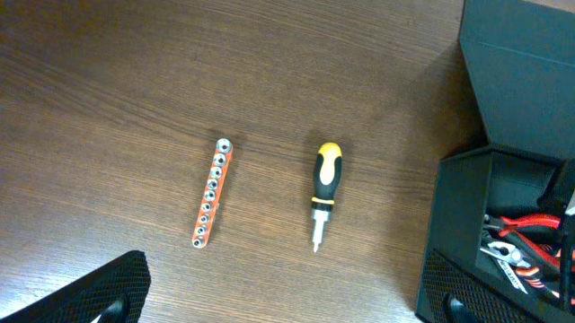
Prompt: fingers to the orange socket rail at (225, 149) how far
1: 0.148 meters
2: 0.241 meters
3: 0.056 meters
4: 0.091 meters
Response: 2

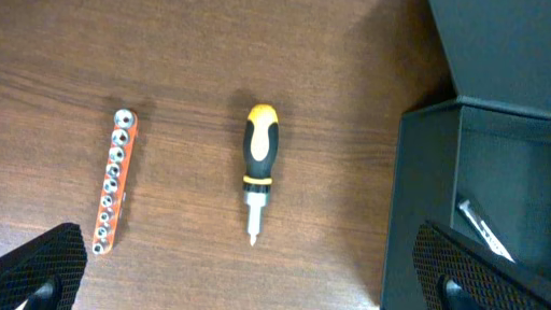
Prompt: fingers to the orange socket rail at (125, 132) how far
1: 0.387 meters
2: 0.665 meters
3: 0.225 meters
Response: 3

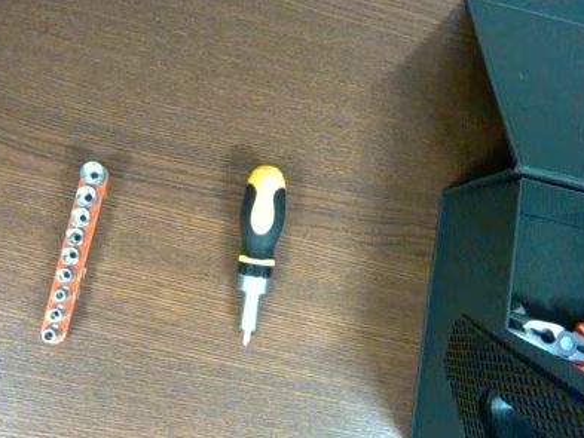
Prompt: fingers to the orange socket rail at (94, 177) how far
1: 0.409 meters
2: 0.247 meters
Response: 2

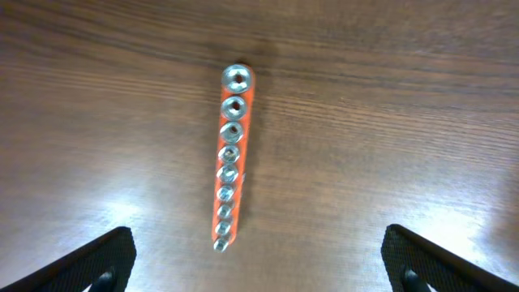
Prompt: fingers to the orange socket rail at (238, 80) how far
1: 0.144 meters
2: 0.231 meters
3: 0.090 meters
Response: 3

